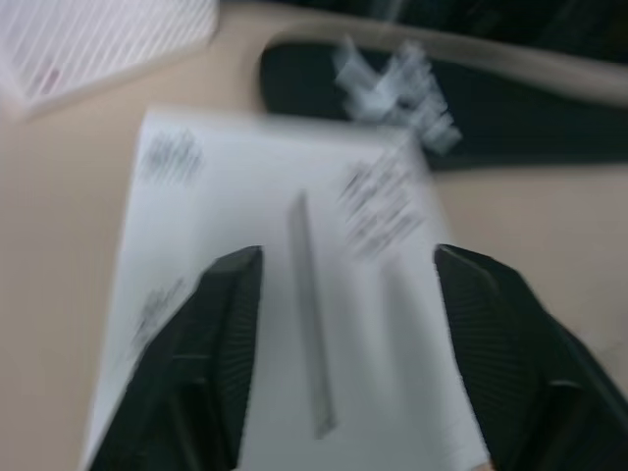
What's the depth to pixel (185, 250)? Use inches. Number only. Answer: 5.2
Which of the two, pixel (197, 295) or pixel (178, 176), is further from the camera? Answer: pixel (178, 176)
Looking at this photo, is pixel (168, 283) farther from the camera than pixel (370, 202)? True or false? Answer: false
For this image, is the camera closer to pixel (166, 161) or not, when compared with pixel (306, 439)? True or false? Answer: false
